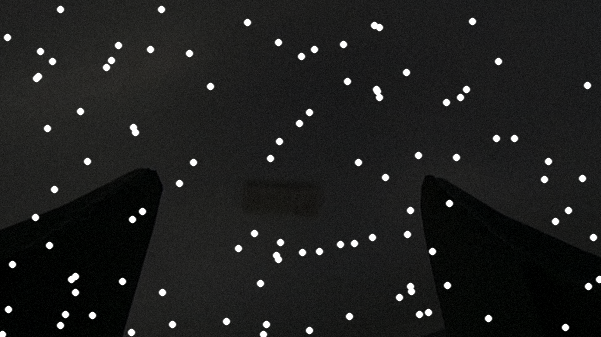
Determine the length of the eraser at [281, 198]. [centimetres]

around 5.7 centimetres

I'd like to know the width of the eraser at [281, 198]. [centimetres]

around 2.4 centimetres

